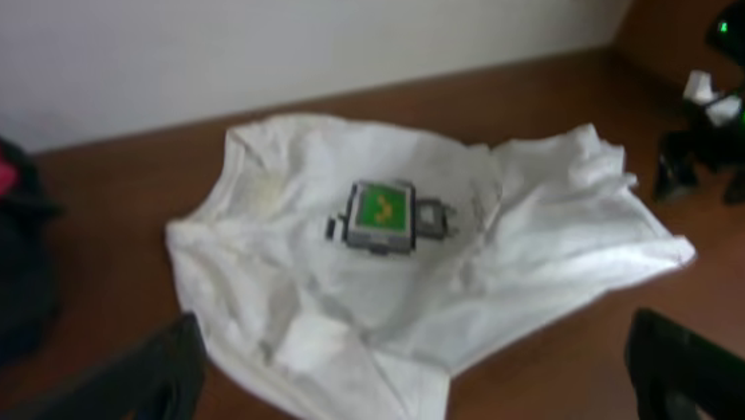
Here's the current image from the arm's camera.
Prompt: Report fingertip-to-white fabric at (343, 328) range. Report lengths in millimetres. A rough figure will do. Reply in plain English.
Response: Distance from the fingertips to the white fabric at (343, 328): 320 millimetres.

